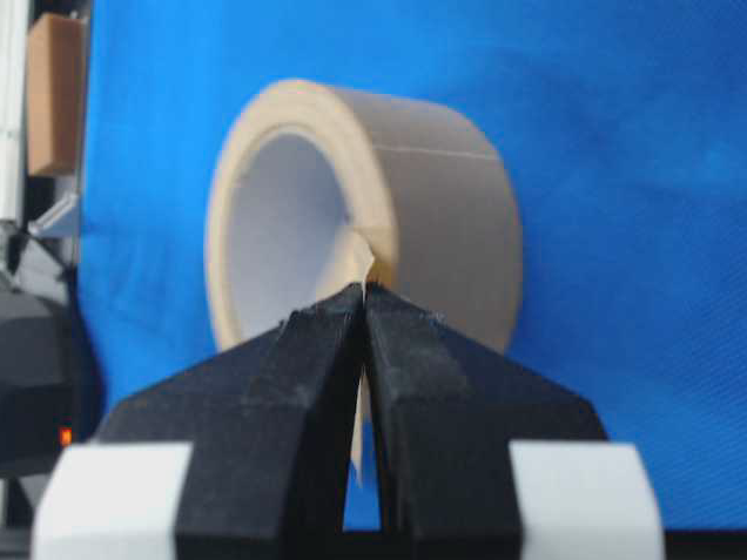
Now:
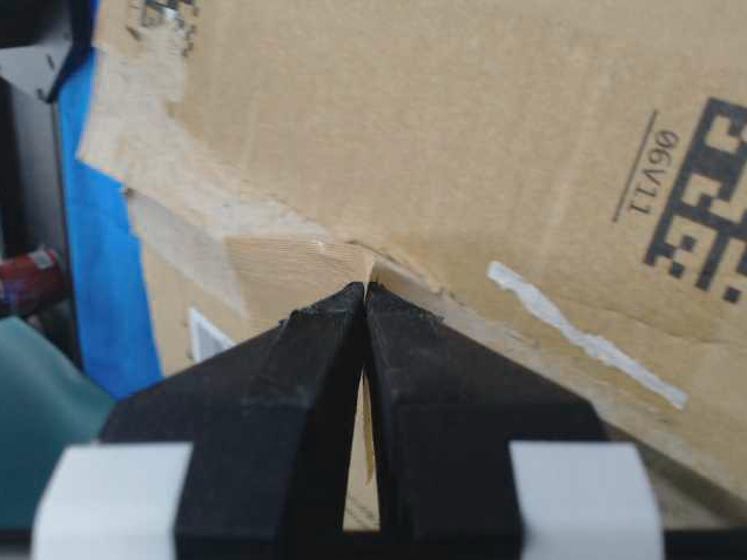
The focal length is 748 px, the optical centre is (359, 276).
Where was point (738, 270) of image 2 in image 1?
out of view
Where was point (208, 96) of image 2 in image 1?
out of view
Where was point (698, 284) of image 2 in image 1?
out of view
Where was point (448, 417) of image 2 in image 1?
on the gripper
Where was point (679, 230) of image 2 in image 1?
out of view
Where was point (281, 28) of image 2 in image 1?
out of view
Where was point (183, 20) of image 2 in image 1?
out of view
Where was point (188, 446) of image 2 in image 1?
on the gripper
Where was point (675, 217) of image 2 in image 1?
out of view
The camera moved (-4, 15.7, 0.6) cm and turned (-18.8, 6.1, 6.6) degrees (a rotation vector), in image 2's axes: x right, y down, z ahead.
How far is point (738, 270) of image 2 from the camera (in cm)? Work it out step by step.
In image 1: out of view, so can't triangulate
Depth by eye ≈ 11.6 cm
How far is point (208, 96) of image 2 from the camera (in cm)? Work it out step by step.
In image 1: out of view, so can't triangulate
Depth by eye ≈ 21.6 cm
